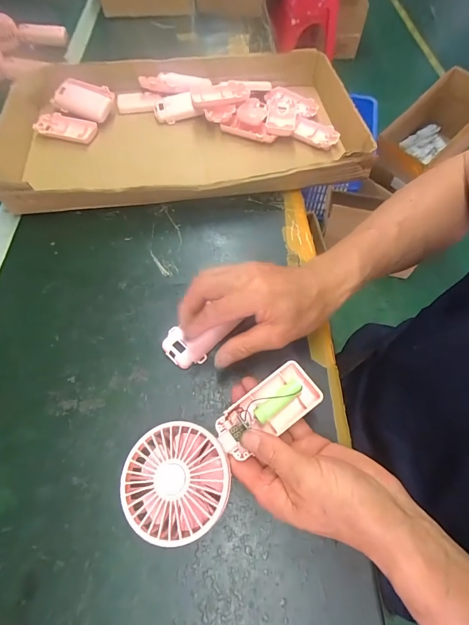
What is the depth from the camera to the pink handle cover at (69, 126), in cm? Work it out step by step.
Opposite edges: (36, 120), (96, 135)
Real size parallel to the image plane ≈ 10.0 cm
Size in pixels = √((96 − 36)² + (135 − 120)²) = 62 px
Focal length ≈ 330 px
Depth = focal length × real size ÷ size in pixels = 330 × 10.0 ÷ 62 = 53.2 cm
